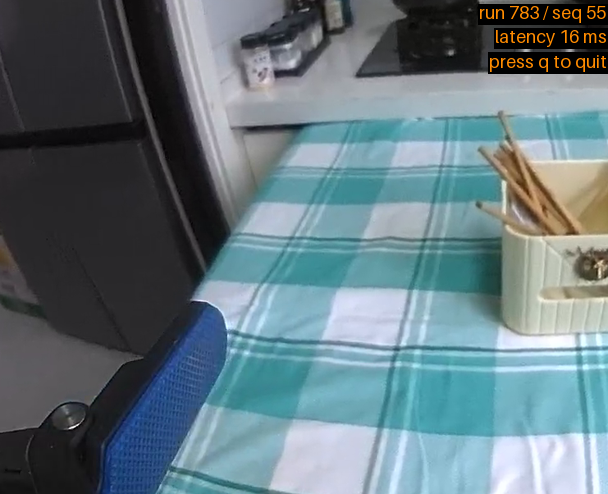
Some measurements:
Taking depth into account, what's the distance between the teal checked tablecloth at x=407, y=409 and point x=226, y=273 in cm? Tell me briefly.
About 30 centimeters, straight-line.

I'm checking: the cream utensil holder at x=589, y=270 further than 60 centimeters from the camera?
Nope.

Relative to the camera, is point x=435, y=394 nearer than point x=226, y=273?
Yep.

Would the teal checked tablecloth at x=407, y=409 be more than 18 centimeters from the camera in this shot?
Yep.

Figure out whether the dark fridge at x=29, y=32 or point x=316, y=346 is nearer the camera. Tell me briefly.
It looks like point x=316, y=346 is nearer.

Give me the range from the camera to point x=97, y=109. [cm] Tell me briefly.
It's roughly 102 centimeters from the lens.

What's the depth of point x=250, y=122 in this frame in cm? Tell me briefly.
I'd say 97 centimeters.

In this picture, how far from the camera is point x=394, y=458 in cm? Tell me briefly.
39 centimeters from the camera.

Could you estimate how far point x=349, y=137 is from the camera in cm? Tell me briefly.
Its depth is about 86 centimeters.

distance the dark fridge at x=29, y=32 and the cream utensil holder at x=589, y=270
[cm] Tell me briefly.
The distance is about 116 centimeters.

